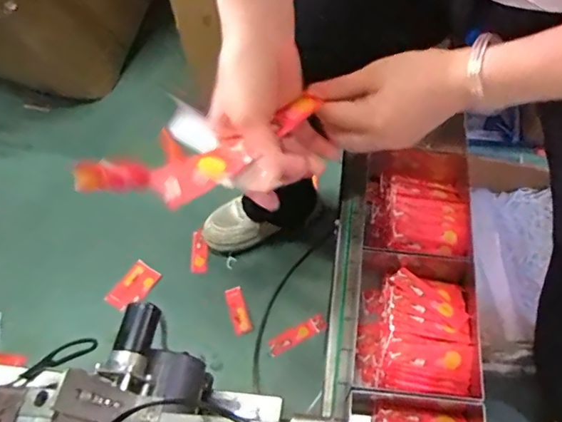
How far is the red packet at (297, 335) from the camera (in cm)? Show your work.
Endpoints: (269, 349), (324, 319)
Actual size: about 11.6 cm
Apparent size = sqrt((324 - 269)^2 + (349 - 319)^2) = 63 px
Focal length: about 470 px
Distance from the camera = focal length * actual size / apparent size = 470 * 11.6 / 63 = 86.5 cm
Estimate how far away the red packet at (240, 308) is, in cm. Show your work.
Endpoints: (231, 288), (246, 333)
Actual size: about 9.1 cm
Apparent size = sqrt((246 - 231)^2 + (333 - 288)^2) = 47 px
Distance from the camera = focal length * actual size / apparent size = 470 * 9.1 / 47 = 91.0 cm
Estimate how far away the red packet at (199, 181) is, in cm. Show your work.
Endpoints: (154, 191), (241, 146)
Actual size: about 7.1 cm
Apparent size = sqrt((241 - 154)^2 + (191 - 146)^2) = 98 px
Distance from the camera = focal length * actual size / apparent size = 470 * 7.1 / 98 = 34.1 cm
